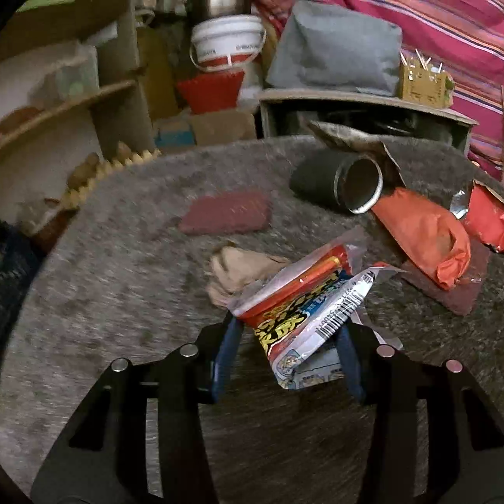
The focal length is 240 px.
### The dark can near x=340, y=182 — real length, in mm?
The actual length of the dark can near x=340, y=182 is close to 94 mm.

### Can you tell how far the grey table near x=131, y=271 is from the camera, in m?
The grey table near x=131, y=271 has a depth from the camera of 0.188 m.

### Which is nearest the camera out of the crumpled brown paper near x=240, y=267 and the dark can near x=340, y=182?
In the depth comparison of the crumpled brown paper near x=240, y=267 and the dark can near x=340, y=182, the closer one is the crumpled brown paper.

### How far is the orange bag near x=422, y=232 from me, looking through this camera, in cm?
The orange bag near x=422, y=232 lies at roughly 16.3 cm from the camera.

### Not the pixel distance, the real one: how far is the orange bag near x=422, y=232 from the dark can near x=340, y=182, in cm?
The Euclidean distance from the orange bag near x=422, y=232 to the dark can near x=340, y=182 measures 8.3 cm.

